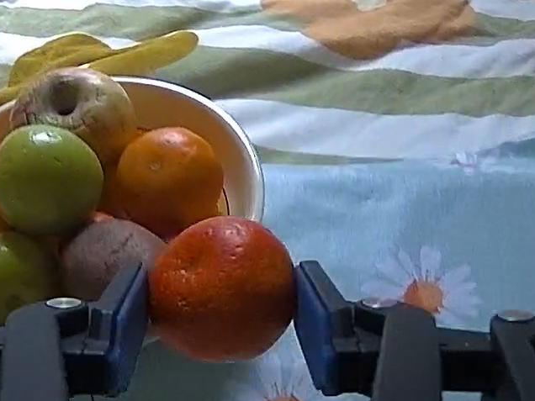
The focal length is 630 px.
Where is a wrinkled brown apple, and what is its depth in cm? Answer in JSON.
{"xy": [80, 101], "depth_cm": 34.5}
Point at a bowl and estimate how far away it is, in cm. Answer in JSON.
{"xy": [159, 105], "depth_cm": 39.3}
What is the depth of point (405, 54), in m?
0.742
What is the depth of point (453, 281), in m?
0.312
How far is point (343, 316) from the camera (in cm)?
10.3
